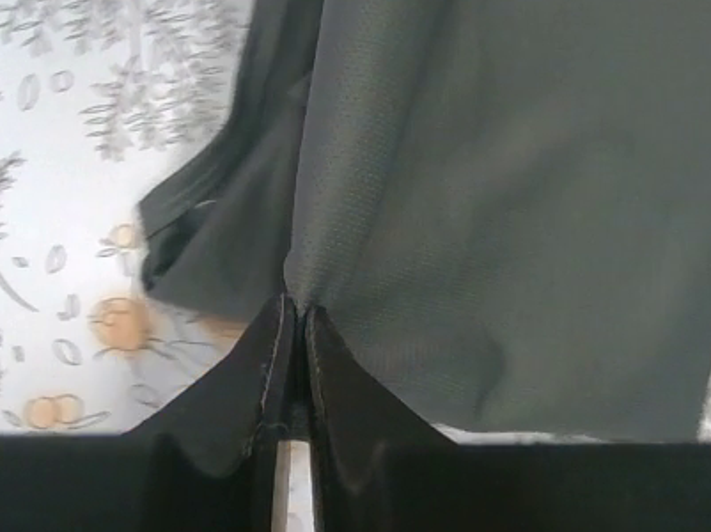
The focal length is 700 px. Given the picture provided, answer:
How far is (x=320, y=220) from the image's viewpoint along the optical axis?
15.6 centimetres

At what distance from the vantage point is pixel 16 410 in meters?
0.221

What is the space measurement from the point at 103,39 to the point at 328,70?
10.6 centimetres

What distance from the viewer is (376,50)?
156 mm

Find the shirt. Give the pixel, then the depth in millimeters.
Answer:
(529, 105), 238 millimeters

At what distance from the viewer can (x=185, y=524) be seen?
0.128 ft

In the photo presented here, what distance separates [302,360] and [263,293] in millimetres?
117

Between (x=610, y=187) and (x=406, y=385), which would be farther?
(x=610, y=187)

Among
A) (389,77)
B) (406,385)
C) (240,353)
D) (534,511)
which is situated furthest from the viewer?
(406,385)

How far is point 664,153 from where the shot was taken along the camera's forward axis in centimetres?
25.9

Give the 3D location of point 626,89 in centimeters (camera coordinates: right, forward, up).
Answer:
(9.6, 25.2, 6.3)

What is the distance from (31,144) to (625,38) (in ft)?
0.684

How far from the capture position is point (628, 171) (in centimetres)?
25.4

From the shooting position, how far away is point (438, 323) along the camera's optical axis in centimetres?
22.1

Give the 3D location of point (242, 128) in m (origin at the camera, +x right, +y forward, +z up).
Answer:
(-0.038, 0.229, 0.046)

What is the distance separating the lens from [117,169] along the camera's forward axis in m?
0.225

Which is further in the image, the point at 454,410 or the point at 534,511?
the point at 454,410

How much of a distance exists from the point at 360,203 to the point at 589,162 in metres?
0.122
